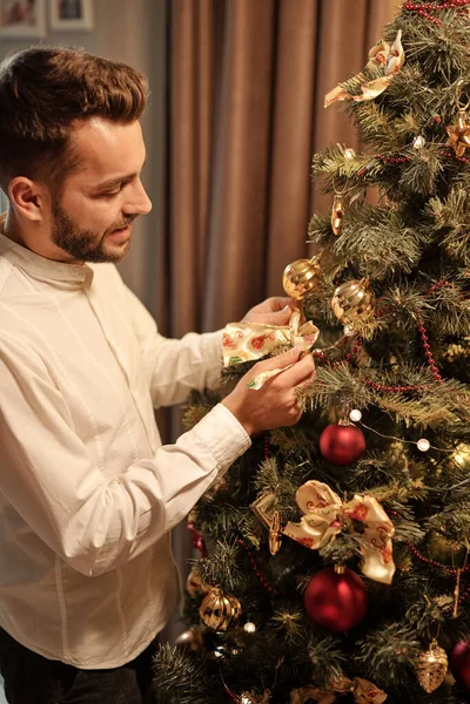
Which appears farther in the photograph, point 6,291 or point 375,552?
point 6,291

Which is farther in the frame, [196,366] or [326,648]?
[196,366]

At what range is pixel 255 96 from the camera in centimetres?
156

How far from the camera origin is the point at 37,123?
1.07m

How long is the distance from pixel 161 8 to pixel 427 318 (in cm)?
114

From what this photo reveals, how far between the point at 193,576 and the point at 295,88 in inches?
40.9

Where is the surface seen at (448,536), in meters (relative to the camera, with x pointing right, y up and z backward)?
(0.30, -0.26, -0.98)

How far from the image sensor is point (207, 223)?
171 cm

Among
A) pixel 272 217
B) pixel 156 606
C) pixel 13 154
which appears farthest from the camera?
pixel 272 217

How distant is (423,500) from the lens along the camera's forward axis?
3.42 feet

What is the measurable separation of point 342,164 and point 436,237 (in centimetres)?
19

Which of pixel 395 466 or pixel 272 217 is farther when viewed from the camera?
pixel 272 217

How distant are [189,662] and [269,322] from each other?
633 mm

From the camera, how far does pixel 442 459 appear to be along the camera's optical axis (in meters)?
1.04

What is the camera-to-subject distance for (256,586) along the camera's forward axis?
119 cm

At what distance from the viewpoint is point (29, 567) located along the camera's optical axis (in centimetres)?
121

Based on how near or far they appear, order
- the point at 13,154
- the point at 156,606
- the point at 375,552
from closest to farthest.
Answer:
the point at 375,552 < the point at 13,154 < the point at 156,606

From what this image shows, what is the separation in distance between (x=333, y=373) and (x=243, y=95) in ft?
2.65

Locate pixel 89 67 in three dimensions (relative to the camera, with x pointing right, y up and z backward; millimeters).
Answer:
(-234, 460, -1109)

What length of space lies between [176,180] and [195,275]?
0.78 ft

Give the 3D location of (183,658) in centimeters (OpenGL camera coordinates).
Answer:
(-9, -55, -122)

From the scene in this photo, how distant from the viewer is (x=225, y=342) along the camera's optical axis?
1128 mm

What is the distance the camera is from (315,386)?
39.5 inches
